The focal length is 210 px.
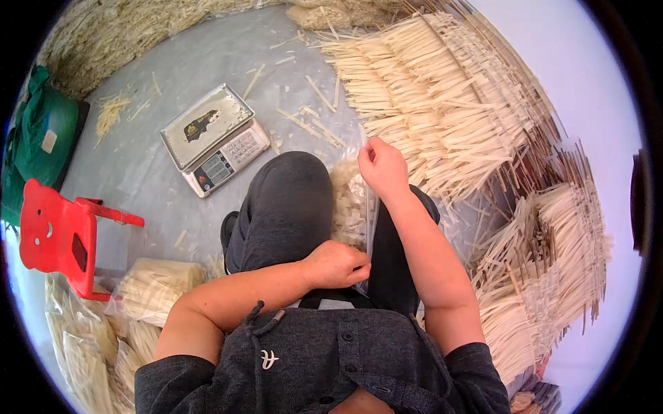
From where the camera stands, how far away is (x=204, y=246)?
658mm

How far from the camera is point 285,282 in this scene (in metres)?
0.313

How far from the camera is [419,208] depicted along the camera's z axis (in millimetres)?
308

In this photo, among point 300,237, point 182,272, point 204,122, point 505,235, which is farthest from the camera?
point 505,235

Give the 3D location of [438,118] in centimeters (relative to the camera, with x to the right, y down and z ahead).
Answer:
(52.3, -39.1, 81.7)

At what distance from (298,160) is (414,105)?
0.741 m

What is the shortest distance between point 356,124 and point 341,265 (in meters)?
0.710

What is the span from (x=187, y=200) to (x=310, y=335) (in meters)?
0.708

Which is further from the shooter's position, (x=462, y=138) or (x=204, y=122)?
(x=462, y=138)

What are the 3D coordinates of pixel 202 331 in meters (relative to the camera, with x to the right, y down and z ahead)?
(-0.160, 0.168, 0.205)

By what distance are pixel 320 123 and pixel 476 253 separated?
39.62 inches

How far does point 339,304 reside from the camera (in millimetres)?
333

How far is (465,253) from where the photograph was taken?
85.1 centimetres

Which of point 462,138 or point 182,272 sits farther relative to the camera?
point 462,138

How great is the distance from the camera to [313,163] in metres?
0.419

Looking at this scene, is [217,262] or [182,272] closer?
[182,272]

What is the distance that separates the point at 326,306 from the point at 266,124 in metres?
0.726

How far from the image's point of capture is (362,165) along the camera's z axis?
34.9 cm

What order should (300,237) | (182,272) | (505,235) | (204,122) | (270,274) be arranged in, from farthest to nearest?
(505,235)
(204,122)
(182,272)
(300,237)
(270,274)

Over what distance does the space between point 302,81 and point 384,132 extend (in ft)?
1.486

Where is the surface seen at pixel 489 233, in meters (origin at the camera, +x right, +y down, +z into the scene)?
(0.968, 0.177, 0.955)

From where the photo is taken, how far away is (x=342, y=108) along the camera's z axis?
88.2 cm

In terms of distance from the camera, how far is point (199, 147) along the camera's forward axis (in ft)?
2.050
